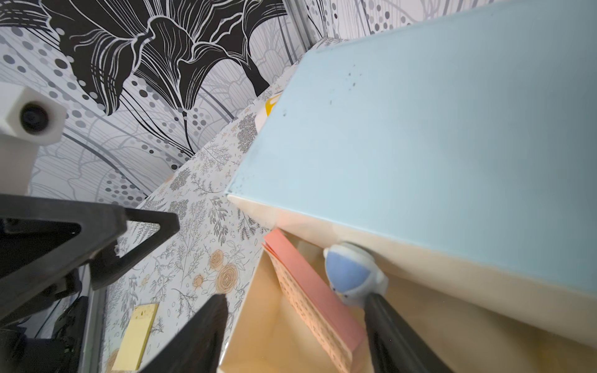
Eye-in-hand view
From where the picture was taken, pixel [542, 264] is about 0.054 metres away.
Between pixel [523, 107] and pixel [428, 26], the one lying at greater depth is pixel [428, 26].
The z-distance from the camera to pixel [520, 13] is 0.097 metres.
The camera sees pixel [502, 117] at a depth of 0.077 metres.
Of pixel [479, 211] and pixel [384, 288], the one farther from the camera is pixel [384, 288].
